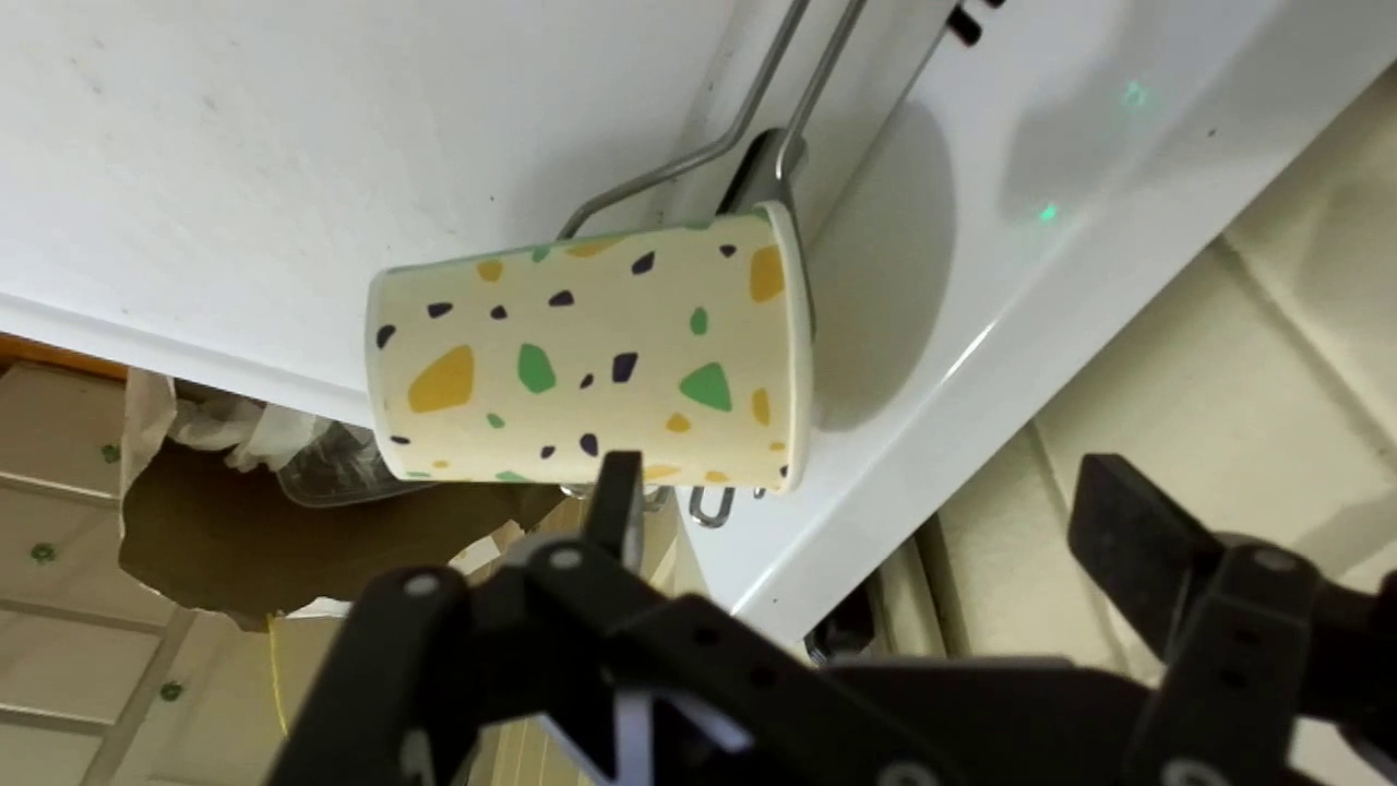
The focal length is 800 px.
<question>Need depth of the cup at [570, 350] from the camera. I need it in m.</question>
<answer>0.201m</answer>
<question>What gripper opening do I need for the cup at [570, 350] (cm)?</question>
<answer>6.5cm</answer>
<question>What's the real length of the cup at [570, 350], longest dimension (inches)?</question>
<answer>4.4in</answer>
